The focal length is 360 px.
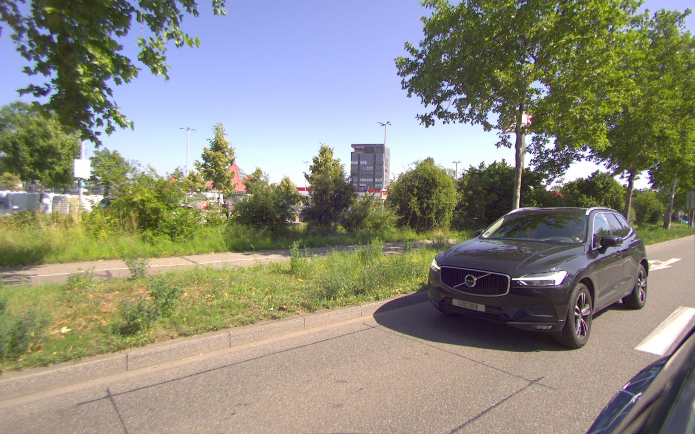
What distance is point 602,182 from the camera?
41321 mm

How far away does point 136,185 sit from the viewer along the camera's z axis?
11998 millimetres

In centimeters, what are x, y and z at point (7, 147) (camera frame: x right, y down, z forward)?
(-2355, -443, 2524)

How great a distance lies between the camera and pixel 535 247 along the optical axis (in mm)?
4524

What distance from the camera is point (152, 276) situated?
702 centimetres

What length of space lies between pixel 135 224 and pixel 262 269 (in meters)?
6.75

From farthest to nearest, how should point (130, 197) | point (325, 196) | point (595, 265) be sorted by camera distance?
point (325, 196), point (130, 197), point (595, 265)

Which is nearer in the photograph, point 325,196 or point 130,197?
point 130,197

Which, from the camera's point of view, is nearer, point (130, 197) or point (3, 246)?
point (3, 246)

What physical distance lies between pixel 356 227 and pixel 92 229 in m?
11.0

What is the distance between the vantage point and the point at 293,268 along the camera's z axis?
7.49 m

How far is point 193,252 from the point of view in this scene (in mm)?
11538

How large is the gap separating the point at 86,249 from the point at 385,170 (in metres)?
38.9

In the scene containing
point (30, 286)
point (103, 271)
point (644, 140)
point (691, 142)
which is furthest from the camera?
point (691, 142)

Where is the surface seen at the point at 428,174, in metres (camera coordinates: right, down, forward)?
(4.70, -2.03, 19.86)

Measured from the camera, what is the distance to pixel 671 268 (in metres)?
10.4

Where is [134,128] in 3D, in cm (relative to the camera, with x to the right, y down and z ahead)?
(-340, -133, 586)

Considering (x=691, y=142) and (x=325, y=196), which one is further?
(x=691, y=142)

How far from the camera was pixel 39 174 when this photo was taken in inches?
1021

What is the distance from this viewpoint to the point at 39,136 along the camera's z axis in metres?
25.7

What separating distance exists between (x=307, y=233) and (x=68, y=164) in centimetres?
2163

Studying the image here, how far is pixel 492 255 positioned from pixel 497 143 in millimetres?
11493

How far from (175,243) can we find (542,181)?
86.1 feet
